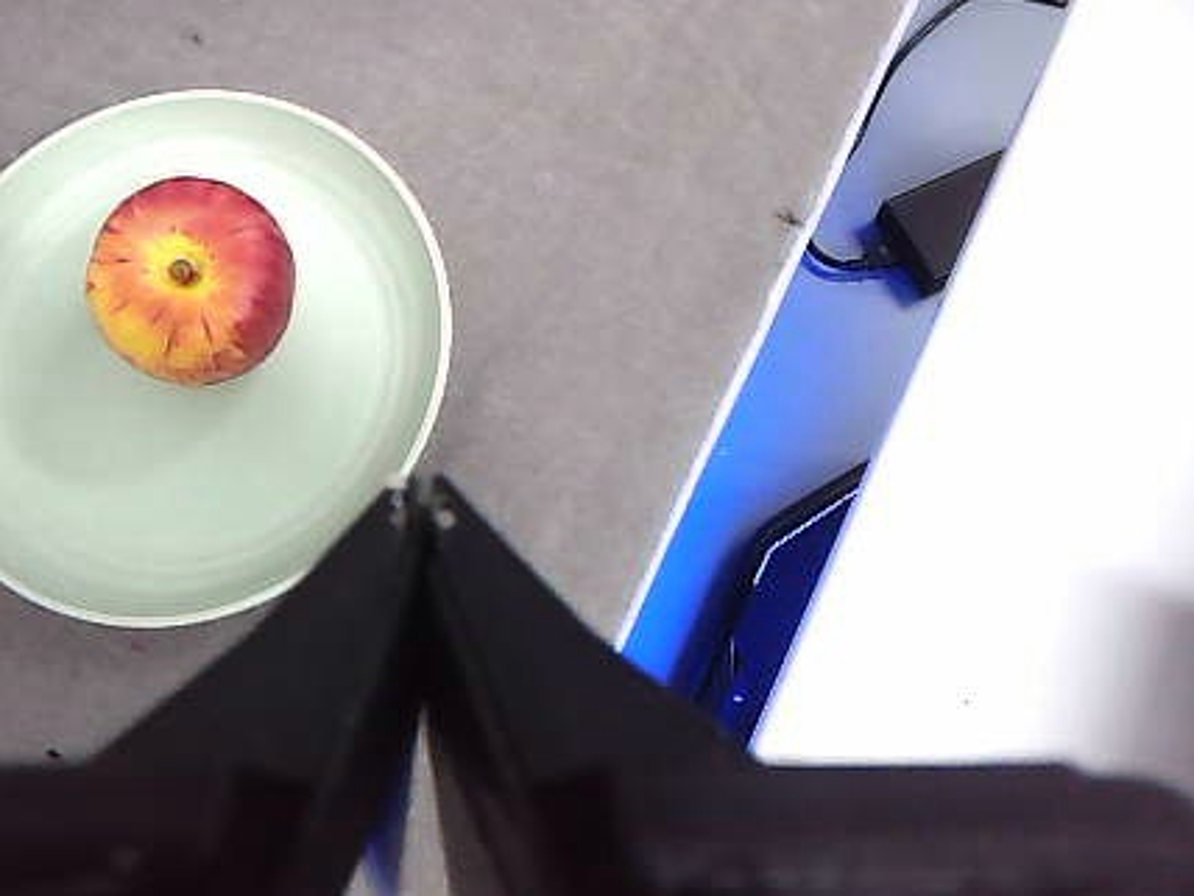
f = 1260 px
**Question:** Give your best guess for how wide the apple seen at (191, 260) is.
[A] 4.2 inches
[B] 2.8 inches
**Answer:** B

